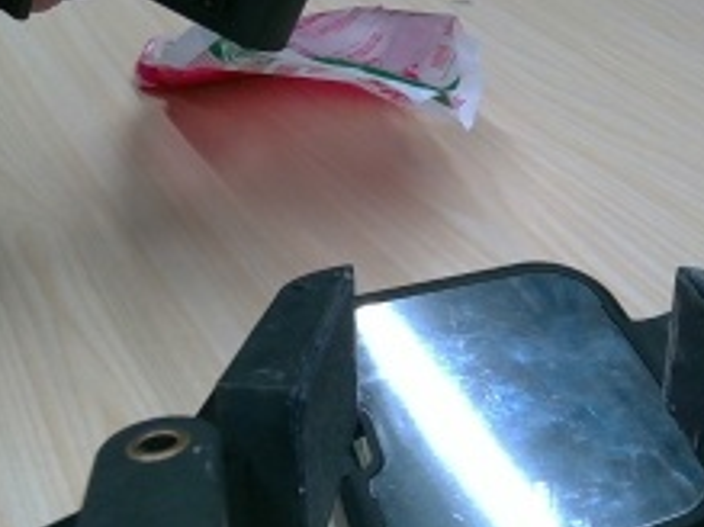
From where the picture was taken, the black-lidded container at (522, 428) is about 14 cm away.
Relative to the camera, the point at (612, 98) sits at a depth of 39 cm.
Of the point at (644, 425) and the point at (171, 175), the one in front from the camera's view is the point at (644, 425).
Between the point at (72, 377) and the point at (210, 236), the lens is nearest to the point at (72, 377).
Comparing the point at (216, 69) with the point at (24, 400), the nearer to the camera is the point at (24, 400).
